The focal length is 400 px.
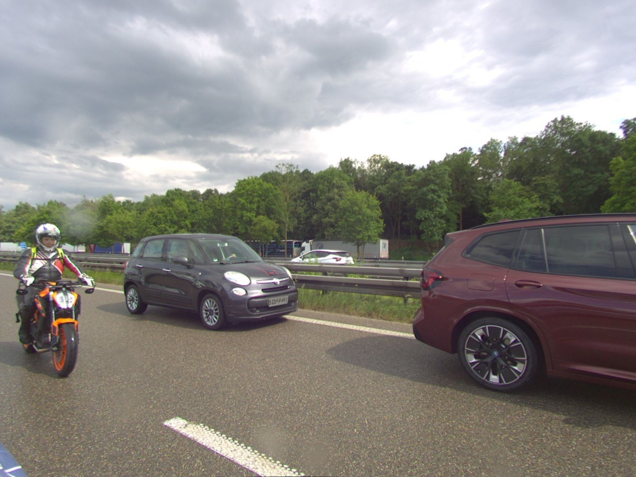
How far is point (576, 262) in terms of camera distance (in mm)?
3849

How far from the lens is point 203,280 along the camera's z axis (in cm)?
651

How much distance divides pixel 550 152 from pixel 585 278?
70.9m

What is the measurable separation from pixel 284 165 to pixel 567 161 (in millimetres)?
39885

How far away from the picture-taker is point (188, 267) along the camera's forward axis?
692 cm

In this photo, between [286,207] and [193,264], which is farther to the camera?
[286,207]

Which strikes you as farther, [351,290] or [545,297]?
[351,290]

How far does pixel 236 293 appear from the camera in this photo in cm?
650

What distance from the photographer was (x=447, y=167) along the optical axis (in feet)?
213

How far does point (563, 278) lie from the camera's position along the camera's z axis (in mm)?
3579

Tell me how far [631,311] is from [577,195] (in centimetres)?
6232

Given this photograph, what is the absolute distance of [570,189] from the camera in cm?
5762

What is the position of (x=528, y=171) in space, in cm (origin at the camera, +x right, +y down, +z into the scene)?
(4184, -1309, 8187)

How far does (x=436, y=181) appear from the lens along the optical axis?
6346cm

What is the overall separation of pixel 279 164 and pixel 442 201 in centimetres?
2686

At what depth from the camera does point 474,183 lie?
248 ft

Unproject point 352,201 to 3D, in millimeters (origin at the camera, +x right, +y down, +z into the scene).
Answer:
(3814, -3979, 44609)

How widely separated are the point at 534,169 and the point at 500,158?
14.6 m

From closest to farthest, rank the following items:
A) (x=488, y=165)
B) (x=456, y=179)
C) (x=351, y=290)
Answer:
1. (x=351, y=290)
2. (x=488, y=165)
3. (x=456, y=179)

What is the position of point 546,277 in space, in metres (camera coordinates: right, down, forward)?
(2.05, 0.34, 3.69)

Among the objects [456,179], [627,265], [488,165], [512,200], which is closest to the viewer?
[627,265]

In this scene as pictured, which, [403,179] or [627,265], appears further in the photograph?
[403,179]

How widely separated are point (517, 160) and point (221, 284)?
7913 cm
